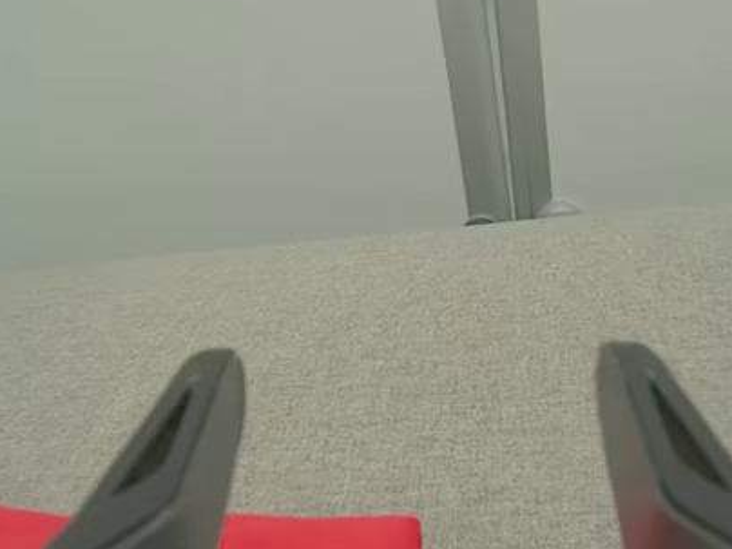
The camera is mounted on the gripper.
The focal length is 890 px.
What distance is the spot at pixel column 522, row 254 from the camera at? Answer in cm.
41.8 cm
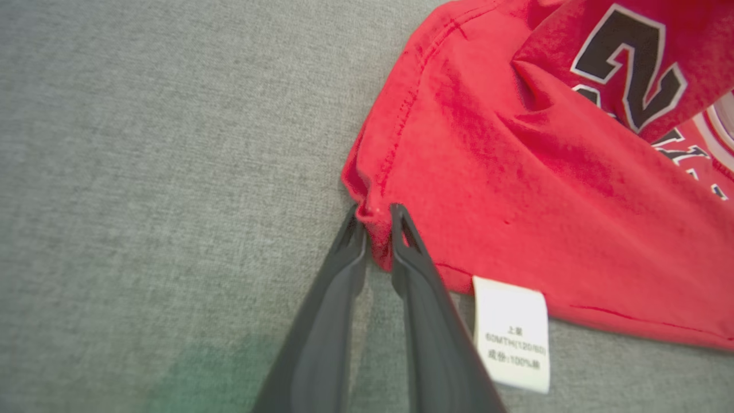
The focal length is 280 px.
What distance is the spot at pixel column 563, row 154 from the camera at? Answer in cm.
14.0 cm
